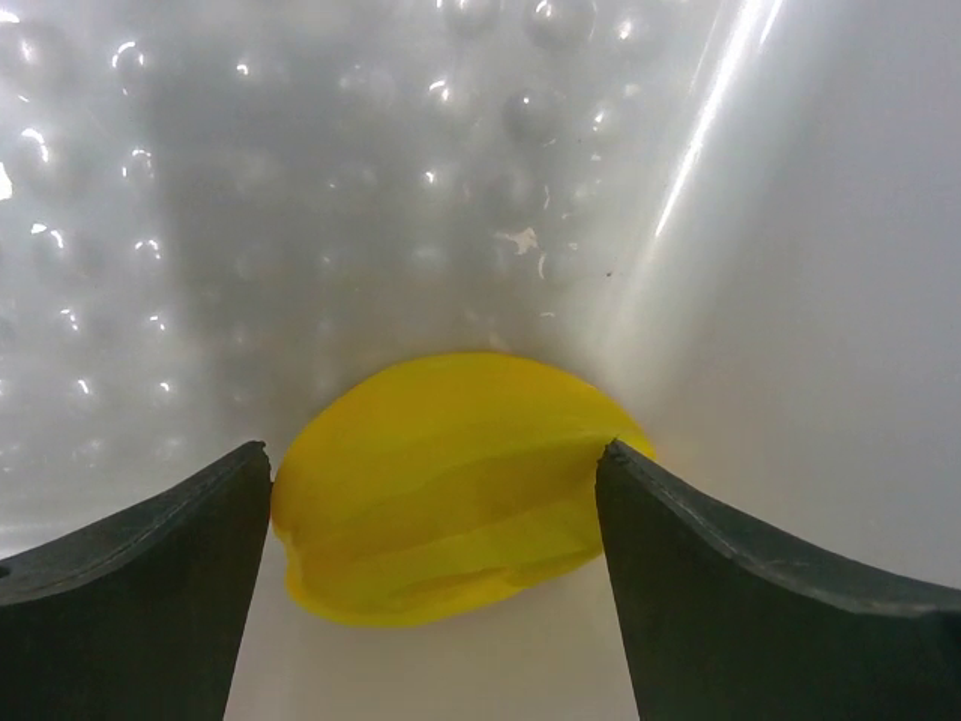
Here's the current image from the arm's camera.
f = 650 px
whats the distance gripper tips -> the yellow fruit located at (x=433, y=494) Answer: roughly 0.5in
